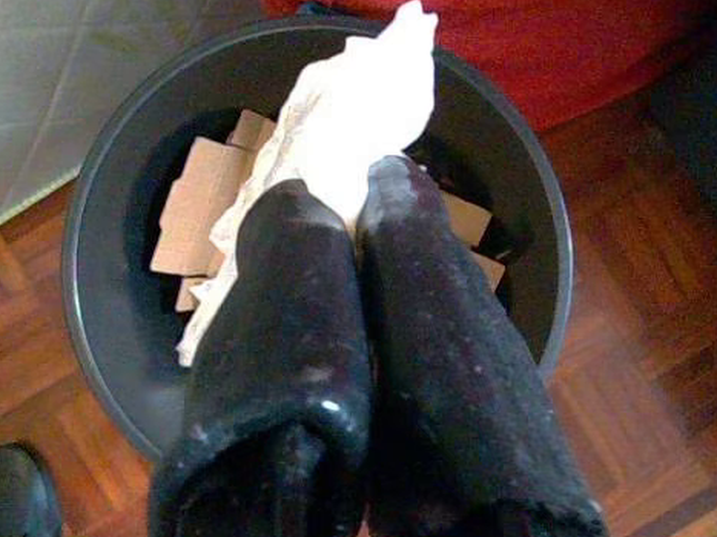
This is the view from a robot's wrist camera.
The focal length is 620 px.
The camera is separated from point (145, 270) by 0.416m.
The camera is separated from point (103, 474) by 0.591m.
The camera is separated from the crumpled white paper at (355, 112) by 0.090m.
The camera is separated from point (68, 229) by 0.341m.
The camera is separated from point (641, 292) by 0.655m.
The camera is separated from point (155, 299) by 0.422m.
